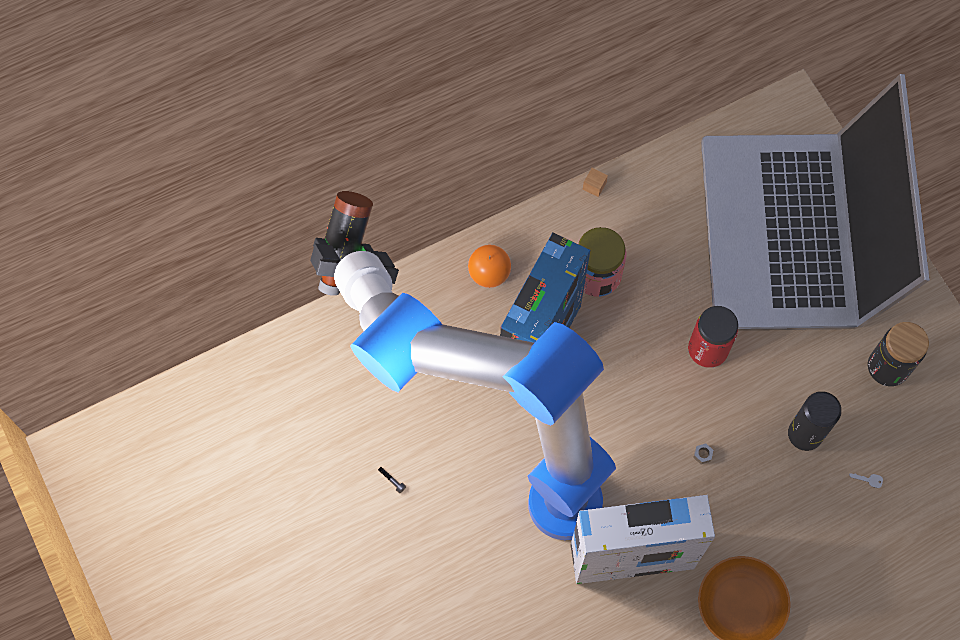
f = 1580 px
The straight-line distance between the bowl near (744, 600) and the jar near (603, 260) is fifty-three centimetres.
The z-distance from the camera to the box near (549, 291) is two hundred eighteen centimetres.
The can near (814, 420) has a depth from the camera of two hundred twenty-two centimetres.
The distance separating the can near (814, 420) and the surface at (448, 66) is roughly one hundred thirty-nine centimetres.
